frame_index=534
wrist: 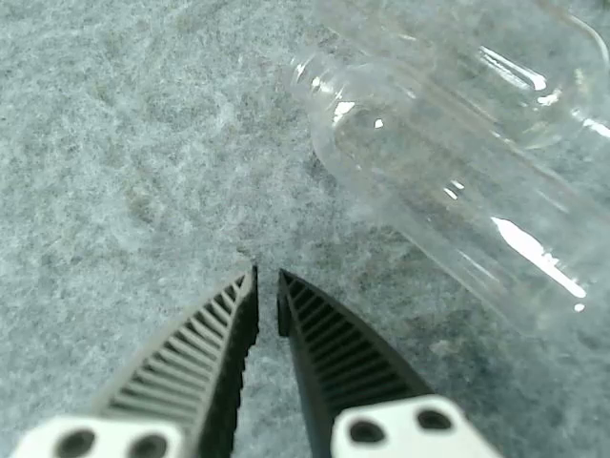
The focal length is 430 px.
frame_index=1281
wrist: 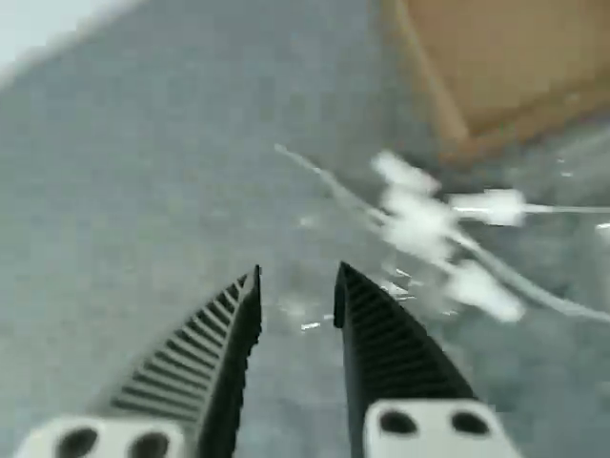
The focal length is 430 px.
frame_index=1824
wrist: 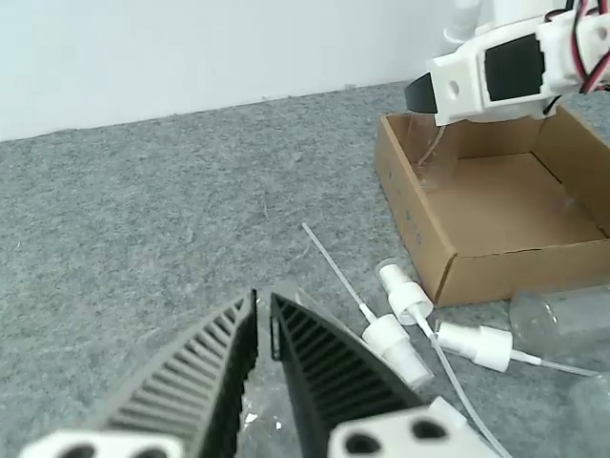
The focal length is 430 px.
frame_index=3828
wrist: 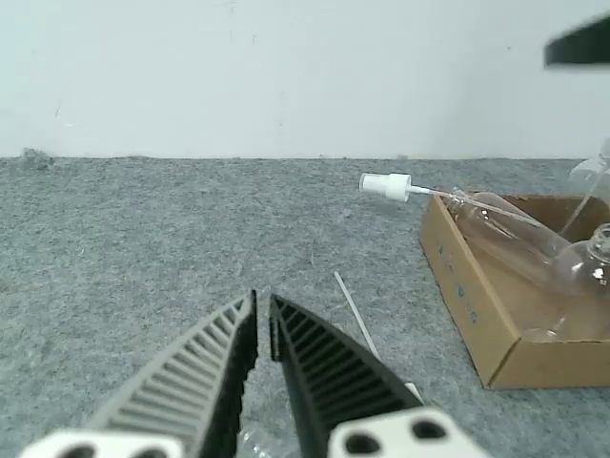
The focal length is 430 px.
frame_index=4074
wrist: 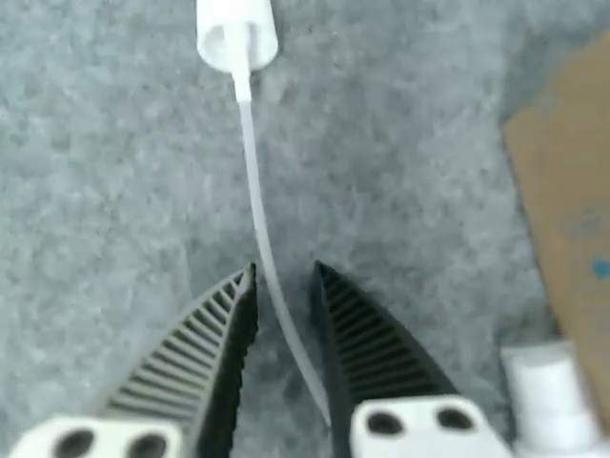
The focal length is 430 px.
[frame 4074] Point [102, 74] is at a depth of 14.5 cm.
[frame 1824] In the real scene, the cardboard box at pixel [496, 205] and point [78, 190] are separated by 36.5 cm, point to point.
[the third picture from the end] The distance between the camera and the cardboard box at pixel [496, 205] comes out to 37.6 cm.
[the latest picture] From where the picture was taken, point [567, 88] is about 9.7 cm away.
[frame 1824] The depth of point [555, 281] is 28.6 cm.
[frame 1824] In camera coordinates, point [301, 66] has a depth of 48.9 cm.
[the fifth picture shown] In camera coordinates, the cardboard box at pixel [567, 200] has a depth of 10.5 cm.
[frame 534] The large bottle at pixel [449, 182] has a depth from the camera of 14.6 cm.
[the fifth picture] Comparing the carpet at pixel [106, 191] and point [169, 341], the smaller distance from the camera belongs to point [169, 341].
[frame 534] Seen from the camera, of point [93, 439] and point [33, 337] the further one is point [33, 337].
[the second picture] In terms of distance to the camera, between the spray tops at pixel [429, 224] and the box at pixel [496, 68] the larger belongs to the box.
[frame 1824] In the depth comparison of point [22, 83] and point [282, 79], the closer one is point [22, 83].
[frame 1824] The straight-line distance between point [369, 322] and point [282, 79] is 32.8 cm.
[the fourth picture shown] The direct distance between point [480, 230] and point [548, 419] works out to 17.2 cm.
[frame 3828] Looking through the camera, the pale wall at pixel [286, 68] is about 44.5 cm away.
